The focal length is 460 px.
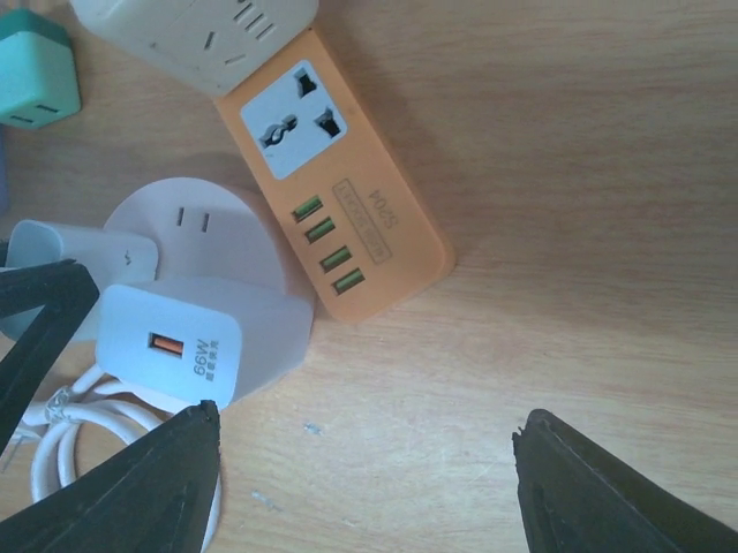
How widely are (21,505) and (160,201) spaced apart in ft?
0.69

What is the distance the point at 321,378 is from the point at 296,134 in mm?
105

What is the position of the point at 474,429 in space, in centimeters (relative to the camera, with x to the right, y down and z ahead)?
(4.4, 6.3, 18.4)

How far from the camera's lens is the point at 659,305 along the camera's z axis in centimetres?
16.3

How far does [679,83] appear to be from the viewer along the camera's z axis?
0.16 metres

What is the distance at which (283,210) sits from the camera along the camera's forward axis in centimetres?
17.2

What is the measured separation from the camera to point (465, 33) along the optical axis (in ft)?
0.59

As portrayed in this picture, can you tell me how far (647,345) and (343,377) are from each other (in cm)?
12.0

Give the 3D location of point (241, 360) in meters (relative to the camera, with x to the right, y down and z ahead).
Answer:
(-0.035, 0.024, 0.128)

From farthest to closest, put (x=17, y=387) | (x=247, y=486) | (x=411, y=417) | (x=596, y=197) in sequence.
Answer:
(x=247, y=486)
(x=411, y=417)
(x=596, y=197)
(x=17, y=387)

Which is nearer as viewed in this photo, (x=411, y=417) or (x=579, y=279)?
(x=579, y=279)

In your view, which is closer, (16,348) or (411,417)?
(16,348)

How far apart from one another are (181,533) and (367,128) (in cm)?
13.2

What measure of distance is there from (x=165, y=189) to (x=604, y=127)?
175 millimetres

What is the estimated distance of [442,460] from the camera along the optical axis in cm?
18.8

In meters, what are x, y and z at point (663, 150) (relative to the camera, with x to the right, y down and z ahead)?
(0.107, -0.044, 0.161)

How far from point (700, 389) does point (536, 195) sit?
9.1cm

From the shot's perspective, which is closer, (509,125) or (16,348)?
(16,348)

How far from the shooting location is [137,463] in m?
0.07

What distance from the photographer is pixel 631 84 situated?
0.16 m

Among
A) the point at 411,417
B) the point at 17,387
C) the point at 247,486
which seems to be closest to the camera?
the point at 17,387

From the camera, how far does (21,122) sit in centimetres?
23.5

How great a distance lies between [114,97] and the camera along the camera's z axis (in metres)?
0.23
